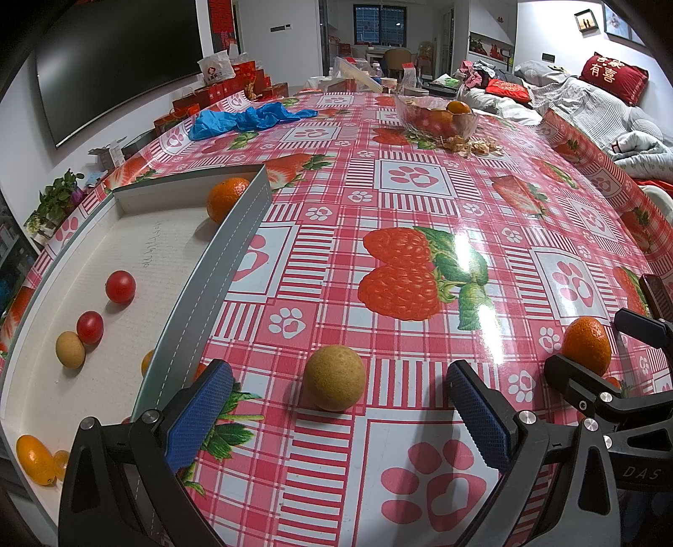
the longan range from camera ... 9 cm.
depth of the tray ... 13 cm.
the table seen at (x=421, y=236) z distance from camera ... 17 cm.
